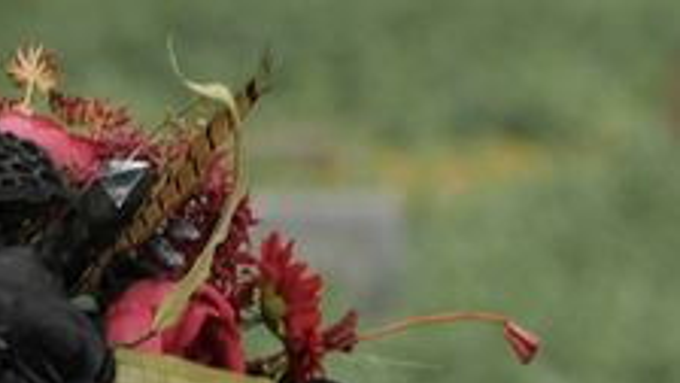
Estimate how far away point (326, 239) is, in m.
10.897
